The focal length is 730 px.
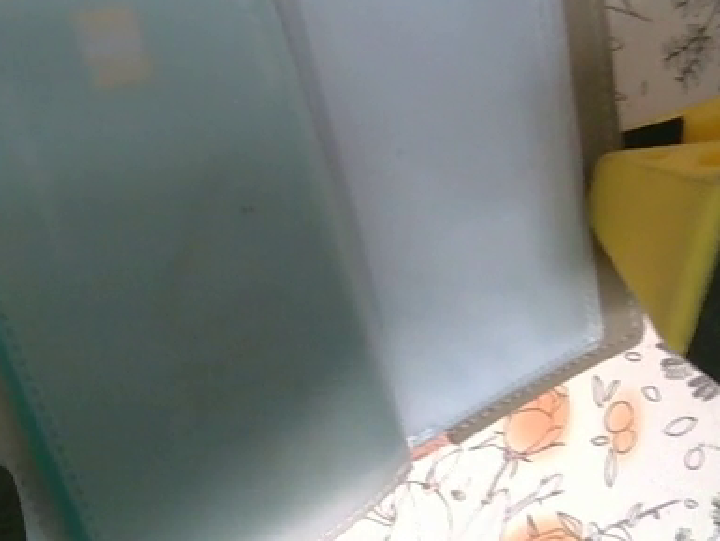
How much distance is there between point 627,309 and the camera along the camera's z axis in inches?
6.32

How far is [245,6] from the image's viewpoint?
0.11 m

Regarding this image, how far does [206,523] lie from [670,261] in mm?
90

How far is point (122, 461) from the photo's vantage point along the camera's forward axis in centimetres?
10.7

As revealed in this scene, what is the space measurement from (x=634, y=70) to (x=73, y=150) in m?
0.13

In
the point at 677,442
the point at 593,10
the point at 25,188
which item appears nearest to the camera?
the point at 25,188

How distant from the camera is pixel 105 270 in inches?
4.06

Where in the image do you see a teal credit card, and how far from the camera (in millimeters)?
[129,270], 105 millimeters

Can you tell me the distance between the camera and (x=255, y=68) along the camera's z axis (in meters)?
0.11

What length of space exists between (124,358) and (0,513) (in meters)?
0.03

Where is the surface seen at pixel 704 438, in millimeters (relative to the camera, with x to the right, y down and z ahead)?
(90, 44, 192)

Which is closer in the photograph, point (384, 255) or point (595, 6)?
point (384, 255)

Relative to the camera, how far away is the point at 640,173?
0.441 ft

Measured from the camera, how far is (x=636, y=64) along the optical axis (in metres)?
0.17

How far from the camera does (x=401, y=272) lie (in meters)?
0.13

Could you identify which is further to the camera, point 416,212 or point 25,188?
point 416,212

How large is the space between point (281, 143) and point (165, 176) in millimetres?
20

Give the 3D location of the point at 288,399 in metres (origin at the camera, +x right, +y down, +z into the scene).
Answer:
(-0.011, 0.021, 0.119)
